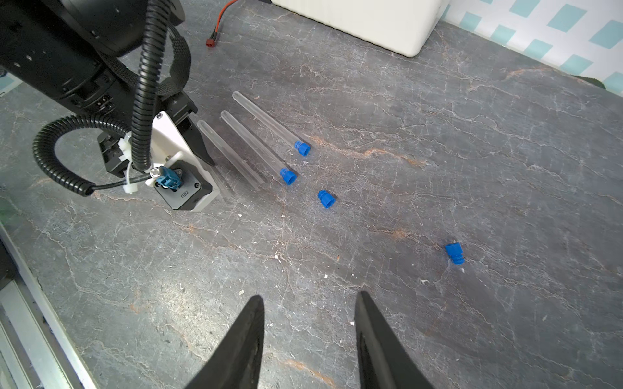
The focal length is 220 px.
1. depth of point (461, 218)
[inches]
It's 10.9 inches away.
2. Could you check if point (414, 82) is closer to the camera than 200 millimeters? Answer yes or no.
no
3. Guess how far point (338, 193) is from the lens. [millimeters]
Estimated at 295 millimeters.
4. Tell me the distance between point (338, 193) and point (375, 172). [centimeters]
I'd say 6.0 centimeters.
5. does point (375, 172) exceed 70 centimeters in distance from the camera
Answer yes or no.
no
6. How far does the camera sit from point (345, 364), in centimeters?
Its depth is about 22.8 centimeters.
